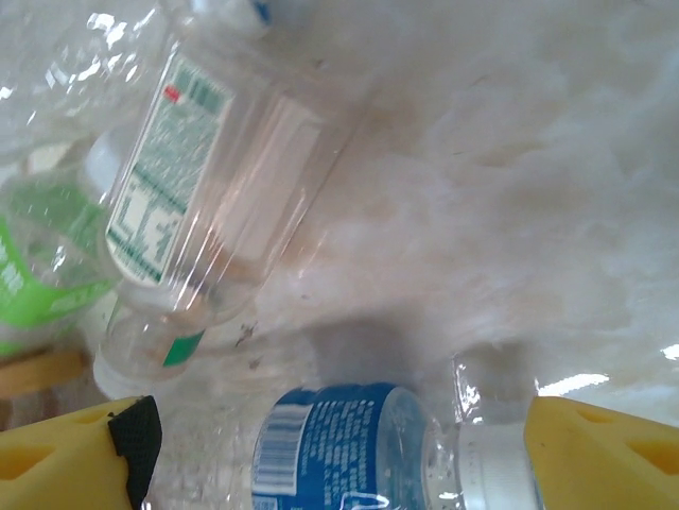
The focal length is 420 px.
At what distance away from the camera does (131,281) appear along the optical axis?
0.150 metres

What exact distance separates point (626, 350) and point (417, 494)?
0.086 metres

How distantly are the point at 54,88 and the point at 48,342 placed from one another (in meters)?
0.145

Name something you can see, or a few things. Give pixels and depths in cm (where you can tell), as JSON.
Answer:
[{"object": "clear green-label bottle", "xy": [191, 181]}, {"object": "blue-label bottle", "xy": [355, 446], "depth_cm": 12.5}]

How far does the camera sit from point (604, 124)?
133 mm

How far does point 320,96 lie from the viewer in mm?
171

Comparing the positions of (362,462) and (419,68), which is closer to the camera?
(362,462)

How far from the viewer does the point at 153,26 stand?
0.199 metres

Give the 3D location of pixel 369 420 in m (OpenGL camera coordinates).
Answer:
(0.009, -0.050, -0.130)

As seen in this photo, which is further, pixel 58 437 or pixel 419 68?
pixel 419 68

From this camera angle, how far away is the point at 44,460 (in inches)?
2.54

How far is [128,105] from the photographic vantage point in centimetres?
21.4

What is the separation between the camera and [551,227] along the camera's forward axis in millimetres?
145

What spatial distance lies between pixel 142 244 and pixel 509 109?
0.445 ft

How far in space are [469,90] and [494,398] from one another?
0.116 metres

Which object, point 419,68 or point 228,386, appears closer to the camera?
point 419,68

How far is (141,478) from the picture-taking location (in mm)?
87

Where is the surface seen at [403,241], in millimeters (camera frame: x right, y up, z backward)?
(26, 7, -167)
